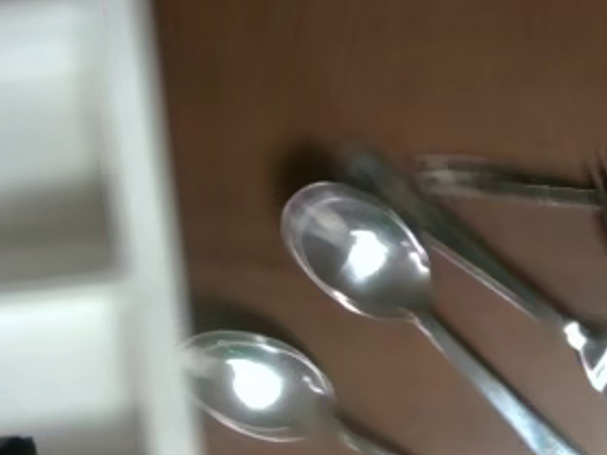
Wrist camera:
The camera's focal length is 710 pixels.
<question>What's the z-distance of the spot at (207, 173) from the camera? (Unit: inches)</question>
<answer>11.8 inches from the camera.</answer>
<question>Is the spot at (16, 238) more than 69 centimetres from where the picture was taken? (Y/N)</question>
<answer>N.</answer>
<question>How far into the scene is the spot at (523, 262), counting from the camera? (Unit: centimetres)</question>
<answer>It's roughly 28.3 centimetres from the lens.</answer>
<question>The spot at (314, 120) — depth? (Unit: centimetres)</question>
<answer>It's 29.0 centimetres away.</answer>
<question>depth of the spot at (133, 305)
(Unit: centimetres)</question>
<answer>Somewhere near 26.0 centimetres.</answer>
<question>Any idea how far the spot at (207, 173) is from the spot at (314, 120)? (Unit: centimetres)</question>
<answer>Close to 5.0 centimetres.</answer>
